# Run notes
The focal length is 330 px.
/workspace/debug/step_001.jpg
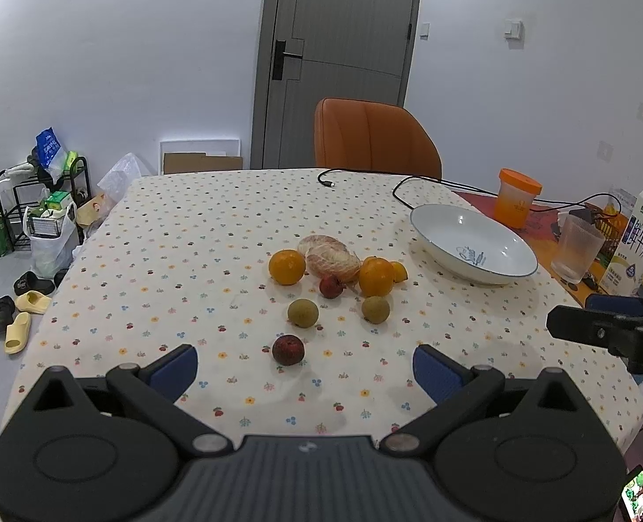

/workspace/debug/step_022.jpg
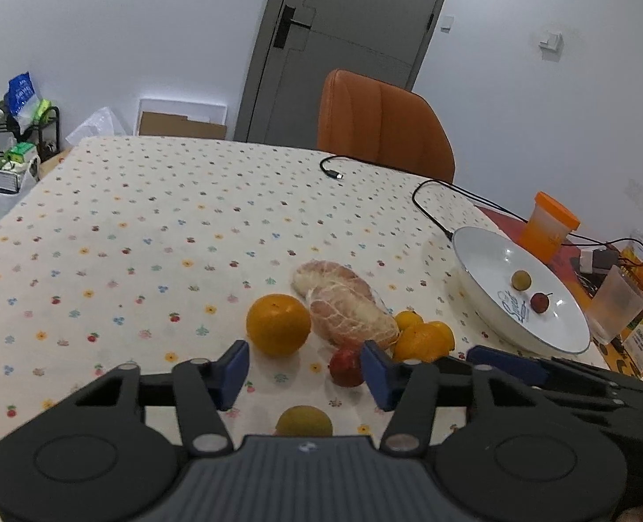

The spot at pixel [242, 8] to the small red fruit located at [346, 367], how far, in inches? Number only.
64.7
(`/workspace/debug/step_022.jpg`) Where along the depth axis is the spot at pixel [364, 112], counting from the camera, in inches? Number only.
26.2
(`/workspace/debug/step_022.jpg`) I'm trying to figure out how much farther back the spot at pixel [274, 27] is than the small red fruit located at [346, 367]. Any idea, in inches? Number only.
42.5
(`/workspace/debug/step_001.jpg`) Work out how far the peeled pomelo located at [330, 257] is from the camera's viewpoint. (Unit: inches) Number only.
14.4
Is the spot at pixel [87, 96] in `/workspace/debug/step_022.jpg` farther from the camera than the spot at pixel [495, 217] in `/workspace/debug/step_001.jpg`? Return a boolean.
True
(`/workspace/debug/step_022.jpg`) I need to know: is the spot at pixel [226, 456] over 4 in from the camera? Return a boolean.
False
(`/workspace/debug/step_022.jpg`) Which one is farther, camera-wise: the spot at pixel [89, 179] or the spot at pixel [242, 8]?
spot at pixel [242, 8]
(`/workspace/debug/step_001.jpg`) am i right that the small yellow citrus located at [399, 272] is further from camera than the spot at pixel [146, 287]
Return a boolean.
True
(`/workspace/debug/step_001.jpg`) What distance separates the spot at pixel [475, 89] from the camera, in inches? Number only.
47.5
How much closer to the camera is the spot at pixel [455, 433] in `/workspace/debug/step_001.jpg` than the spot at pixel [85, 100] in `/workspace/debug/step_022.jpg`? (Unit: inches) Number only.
44.6
